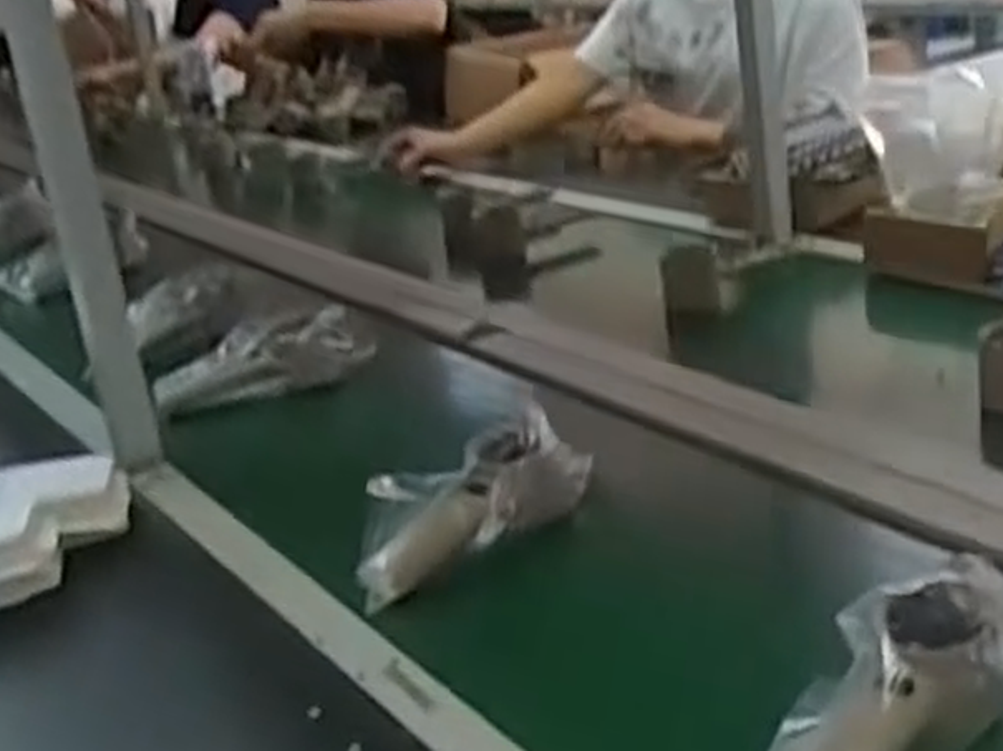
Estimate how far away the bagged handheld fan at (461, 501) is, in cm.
85.2
